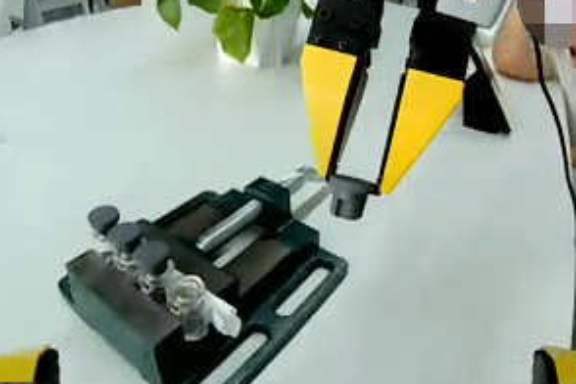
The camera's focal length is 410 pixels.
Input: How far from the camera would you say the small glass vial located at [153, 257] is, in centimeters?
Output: around 19.5 cm
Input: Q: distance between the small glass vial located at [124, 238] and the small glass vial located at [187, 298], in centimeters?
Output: around 4.7 cm
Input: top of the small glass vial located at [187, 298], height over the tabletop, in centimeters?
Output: around 5.0 cm
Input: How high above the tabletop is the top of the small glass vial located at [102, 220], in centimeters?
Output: around 6.4 cm
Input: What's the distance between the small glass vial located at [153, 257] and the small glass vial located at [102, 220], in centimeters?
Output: around 4.2 cm
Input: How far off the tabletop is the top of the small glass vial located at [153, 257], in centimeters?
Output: around 6.2 cm
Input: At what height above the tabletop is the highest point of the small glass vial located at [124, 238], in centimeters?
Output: around 6.3 cm
